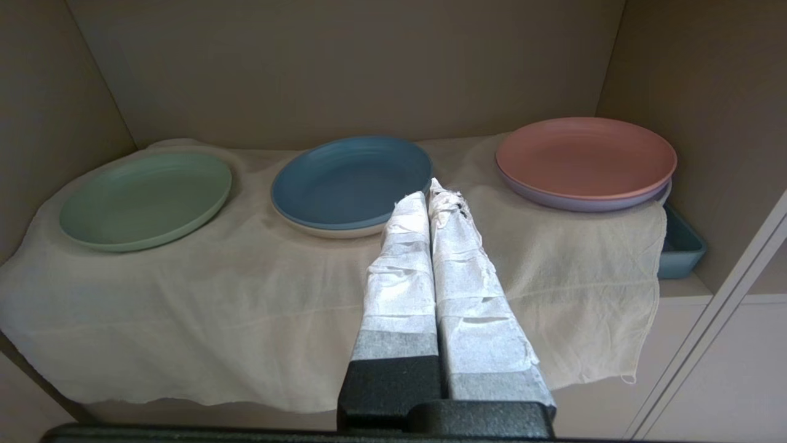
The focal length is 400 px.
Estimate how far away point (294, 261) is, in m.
0.408
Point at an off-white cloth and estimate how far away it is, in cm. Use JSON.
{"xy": [211, 319], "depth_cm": 41.4}
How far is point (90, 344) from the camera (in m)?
0.434
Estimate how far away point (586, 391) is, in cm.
53.9
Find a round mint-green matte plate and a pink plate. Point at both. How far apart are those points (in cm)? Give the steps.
Round mint-green matte plate: at (149, 200), depth ≈ 50.2 cm
Pink plate: at (578, 157), depth ≈ 50.9 cm
Difference across the image ≈ 55.5 cm
Depth difference = 50.9 - 50.2 = 0.7 cm
Distance = √(difference across the image² + depth difference²) = √(55.5² + 0.7²) = 55.5 cm
